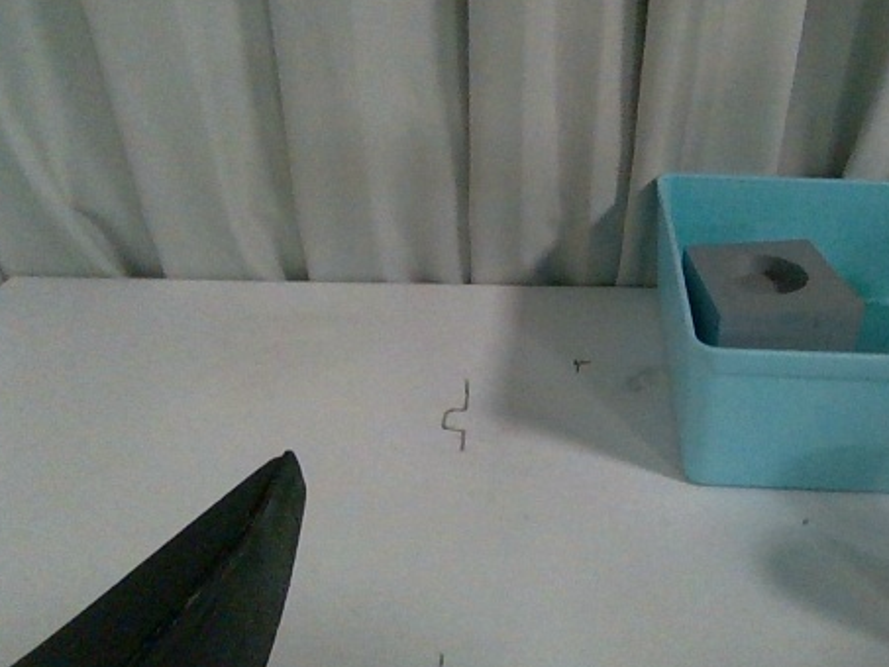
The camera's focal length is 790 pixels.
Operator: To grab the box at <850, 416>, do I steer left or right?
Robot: Right
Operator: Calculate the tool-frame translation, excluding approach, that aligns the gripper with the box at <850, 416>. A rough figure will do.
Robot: 162 mm to the right, then 196 mm down
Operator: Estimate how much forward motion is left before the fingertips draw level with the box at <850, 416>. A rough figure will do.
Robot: 256 mm
